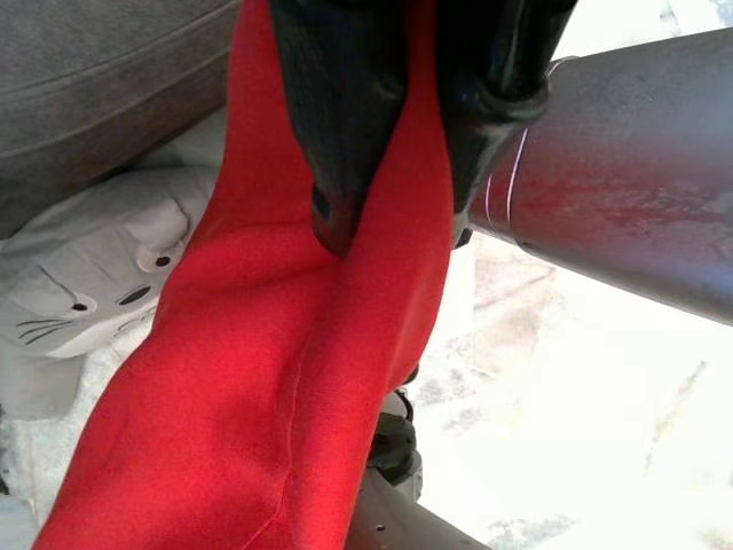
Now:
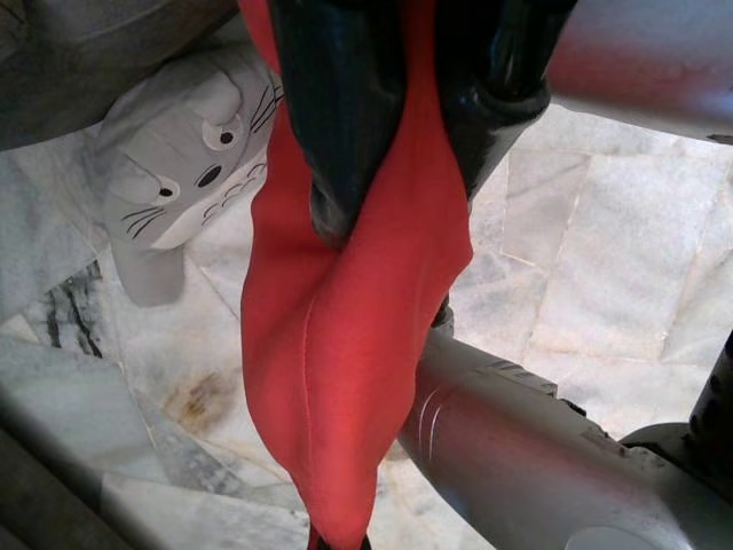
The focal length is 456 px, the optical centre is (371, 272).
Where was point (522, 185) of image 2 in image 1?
[489, 296]
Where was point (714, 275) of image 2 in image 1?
[689, 388]
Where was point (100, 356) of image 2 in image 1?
[6, 493]
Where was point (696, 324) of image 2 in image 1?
[678, 441]
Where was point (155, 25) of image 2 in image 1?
[84, 145]
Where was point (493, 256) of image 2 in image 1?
[462, 370]
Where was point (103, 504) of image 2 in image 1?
out of view
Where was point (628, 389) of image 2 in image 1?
[614, 514]
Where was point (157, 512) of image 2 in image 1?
out of view
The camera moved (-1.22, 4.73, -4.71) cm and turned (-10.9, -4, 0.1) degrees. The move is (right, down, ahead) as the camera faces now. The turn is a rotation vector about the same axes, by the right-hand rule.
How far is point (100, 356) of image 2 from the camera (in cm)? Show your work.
In image 1: (6, 493)
Lens distortion: small
With the camera's turn undone = (6, 493) rotated by (10.9, 4, -0.1) degrees = (77, 387)
Disparity in y = 387 - 356 = 31 px
Pixels from centre = 387 - 272 = 115 px
Depth = (focal length · move down - pixels from centre · move ahead) / disparity = (456 · 4.73 - 115 · (-4.71)) / 31 = (2156.88 - (-541.65)) / 31 = 2698.53 / 31 = 87.0 cm
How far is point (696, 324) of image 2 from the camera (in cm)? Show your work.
In image 1: (678, 441)
Lens distortion: small
With the camera's turn undone = (678, 441) rotated by (10.9, 4, -0.1) degrees = (709, 353)
Disparity in y = 353 - 324 = 29 px
Pixels from centre = 353 - 272 = 81 px
Depth = (focal length · move down - pixels from centre · move ahead) / disparity = (456 · 4.73 - 81 · (-4.71)) / 29 = (2156.88 - (-381.51)) / 29 = 2538.39 / 29 = 87.5 cm
